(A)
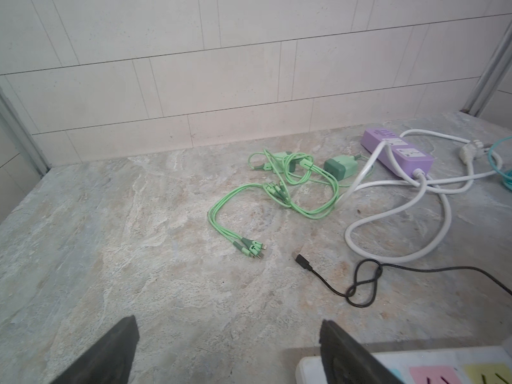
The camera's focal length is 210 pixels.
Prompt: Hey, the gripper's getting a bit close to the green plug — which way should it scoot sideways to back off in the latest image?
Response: left

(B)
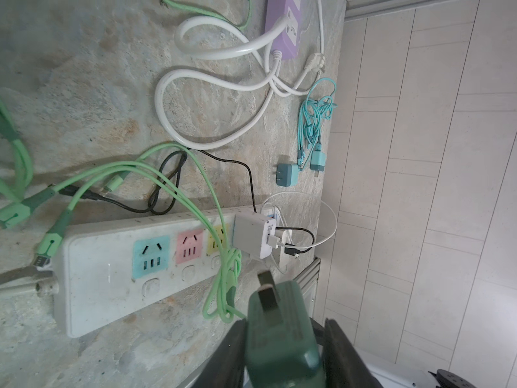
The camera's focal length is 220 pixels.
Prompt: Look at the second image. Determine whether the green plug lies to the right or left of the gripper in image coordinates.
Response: left

